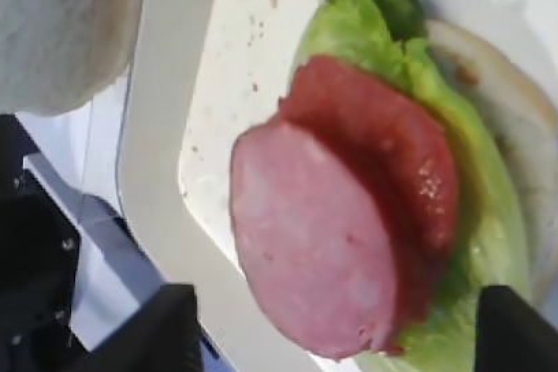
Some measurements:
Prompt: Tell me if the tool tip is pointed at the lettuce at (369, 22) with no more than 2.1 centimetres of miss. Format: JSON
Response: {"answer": false}

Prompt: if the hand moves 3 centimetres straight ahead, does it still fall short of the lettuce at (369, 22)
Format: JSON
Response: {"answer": true}

